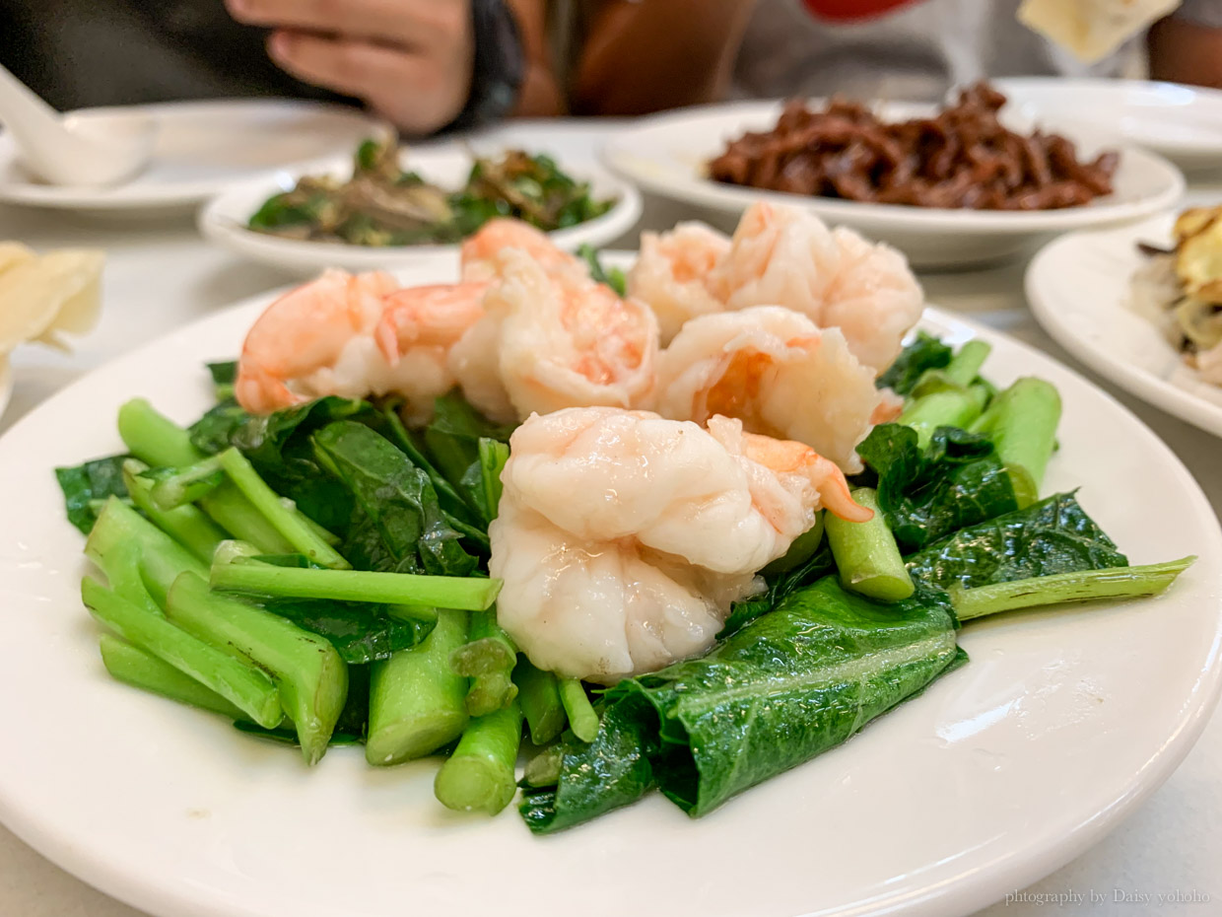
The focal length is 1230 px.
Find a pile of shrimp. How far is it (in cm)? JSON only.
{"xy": [627, 408], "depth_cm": 24.0}
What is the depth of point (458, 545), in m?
0.222
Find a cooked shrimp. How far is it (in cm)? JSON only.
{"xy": [643, 532], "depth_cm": 20.4}
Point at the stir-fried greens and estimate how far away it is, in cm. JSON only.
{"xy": [416, 636], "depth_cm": 20.4}
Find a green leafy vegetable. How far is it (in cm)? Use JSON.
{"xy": [754, 702], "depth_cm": 18.8}
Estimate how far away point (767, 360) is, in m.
0.234
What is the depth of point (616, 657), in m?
0.199
